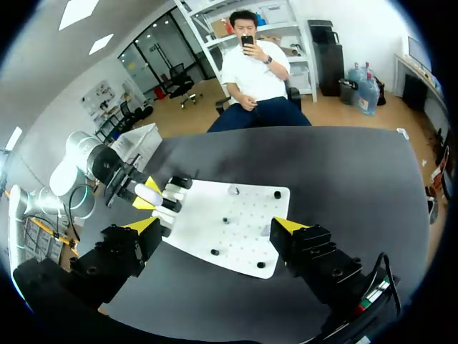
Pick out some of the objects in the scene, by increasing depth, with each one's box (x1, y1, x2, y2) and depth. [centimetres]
- white perforated board: [163, 180, 290, 279], 26.0 cm
- black office chair: [215, 81, 302, 128], 75.7 cm
- white metal shelf: [288, 56, 308, 63], 118.3 cm
- white plastic bin: [288, 65, 311, 90], 142.2 cm
- black office chair: [165, 63, 196, 109], 262.5 cm

